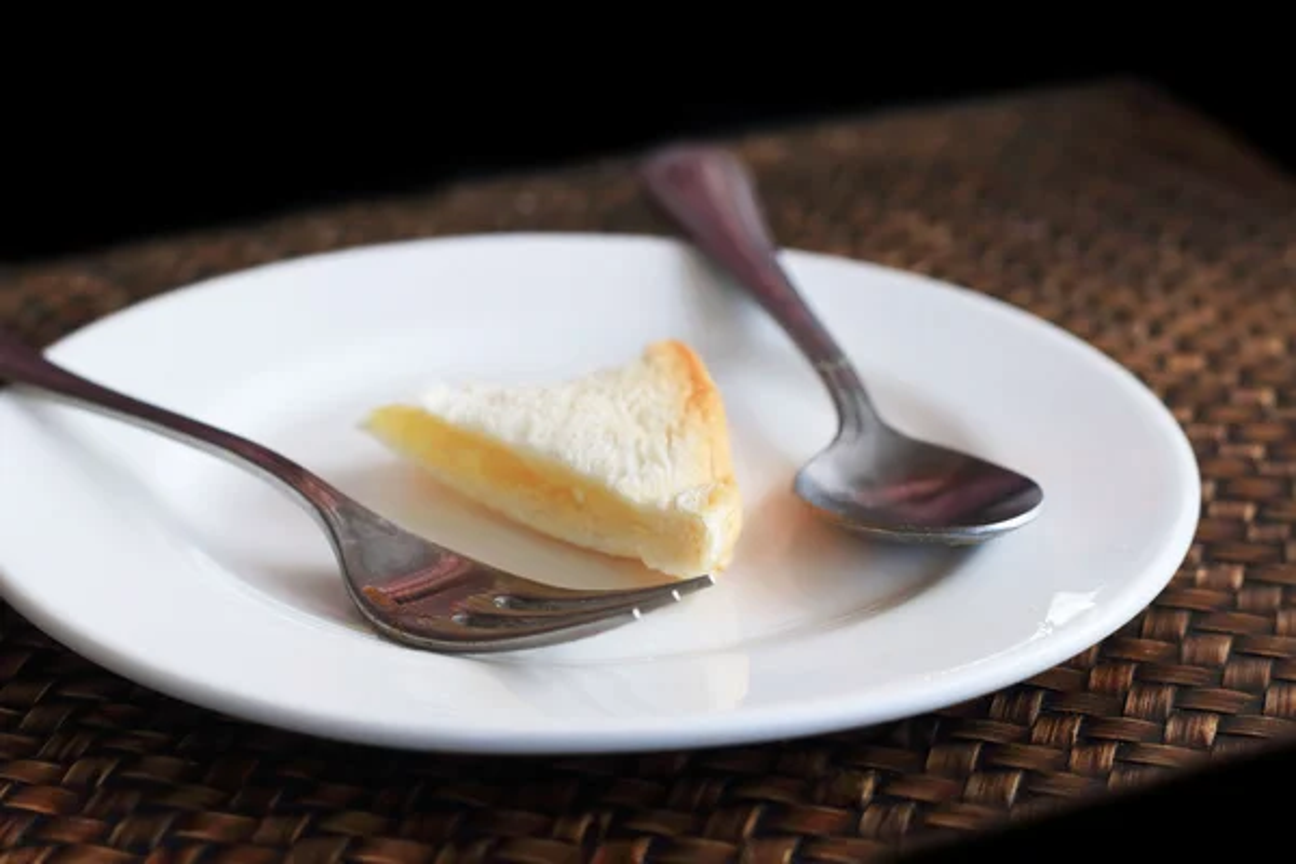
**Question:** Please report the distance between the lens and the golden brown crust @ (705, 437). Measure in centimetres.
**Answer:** 35.3 centimetres.

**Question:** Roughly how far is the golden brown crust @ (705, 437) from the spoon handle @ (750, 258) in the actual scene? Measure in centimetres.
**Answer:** 7.5 centimetres.

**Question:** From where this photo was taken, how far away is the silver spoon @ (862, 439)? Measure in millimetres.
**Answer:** 364 millimetres.

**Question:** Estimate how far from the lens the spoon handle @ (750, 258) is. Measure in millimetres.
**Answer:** 419 millimetres.

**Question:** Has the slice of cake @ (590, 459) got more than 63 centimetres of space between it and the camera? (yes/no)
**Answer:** No.

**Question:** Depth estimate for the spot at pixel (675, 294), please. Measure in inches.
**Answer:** 16.4 inches.

